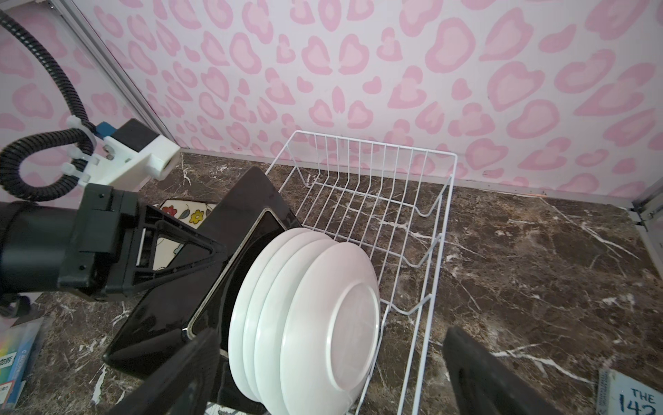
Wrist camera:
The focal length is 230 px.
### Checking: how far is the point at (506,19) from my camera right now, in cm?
roughly 32.6 cm

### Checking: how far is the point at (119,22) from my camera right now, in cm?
roughly 51.1 cm

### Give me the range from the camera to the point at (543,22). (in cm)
roughly 31.7 cm

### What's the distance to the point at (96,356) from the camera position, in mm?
roughly 409 mm

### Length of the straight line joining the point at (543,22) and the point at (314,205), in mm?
roughly 457 mm

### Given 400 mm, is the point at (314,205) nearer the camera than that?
no

